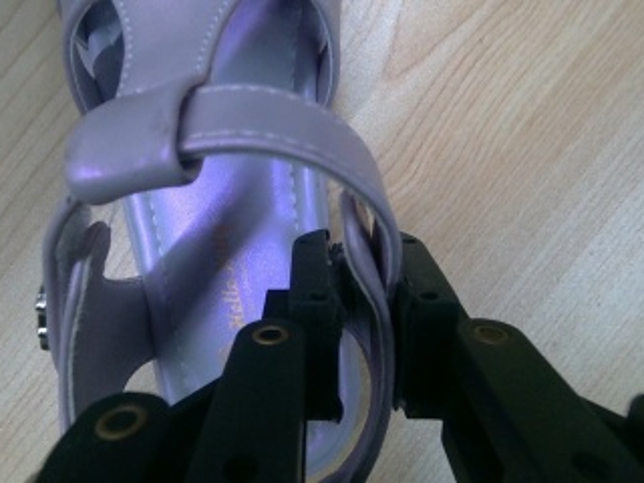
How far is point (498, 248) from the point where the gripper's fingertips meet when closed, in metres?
0.051

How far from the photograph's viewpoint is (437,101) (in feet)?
0.432

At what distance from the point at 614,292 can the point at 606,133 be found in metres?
0.048

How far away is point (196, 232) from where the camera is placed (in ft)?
0.364

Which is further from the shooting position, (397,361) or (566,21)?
(566,21)

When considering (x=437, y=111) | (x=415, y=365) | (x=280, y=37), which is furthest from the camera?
(x=437, y=111)

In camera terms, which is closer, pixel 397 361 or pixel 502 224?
pixel 397 361

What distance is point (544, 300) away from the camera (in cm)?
13.3

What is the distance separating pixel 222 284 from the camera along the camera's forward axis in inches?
4.46

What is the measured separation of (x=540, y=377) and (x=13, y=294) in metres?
0.141

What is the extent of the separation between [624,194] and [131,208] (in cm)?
14.1

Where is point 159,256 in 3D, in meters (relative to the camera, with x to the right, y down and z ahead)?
(-0.042, 0.004, 0.111)

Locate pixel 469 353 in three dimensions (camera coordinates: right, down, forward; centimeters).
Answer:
(2.3, 1.7, 6.9)

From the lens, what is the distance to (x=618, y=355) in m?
0.133

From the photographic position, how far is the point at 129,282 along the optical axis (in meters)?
0.104

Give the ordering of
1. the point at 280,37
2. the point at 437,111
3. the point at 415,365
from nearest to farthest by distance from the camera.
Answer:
the point at 415,365 < the point at 280,37 < the point at 437,111

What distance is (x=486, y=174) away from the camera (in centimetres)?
13.2

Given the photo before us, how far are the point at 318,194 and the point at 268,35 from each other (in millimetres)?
42

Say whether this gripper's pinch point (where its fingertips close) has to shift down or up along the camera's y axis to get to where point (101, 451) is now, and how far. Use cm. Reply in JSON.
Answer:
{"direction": "down", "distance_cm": 1.8}

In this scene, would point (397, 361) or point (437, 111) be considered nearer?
point (397, 361)

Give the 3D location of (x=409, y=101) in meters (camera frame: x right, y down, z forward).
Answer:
(0.026, -0.042, 0.131)

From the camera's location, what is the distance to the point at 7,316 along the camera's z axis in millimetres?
128

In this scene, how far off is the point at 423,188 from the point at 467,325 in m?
0.064

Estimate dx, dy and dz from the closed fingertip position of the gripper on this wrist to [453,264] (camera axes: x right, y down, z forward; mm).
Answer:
(34, -1, 19)

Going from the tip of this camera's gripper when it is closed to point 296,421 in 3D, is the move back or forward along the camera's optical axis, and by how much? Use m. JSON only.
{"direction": "back", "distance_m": 0.060}

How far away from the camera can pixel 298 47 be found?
0.367 feet
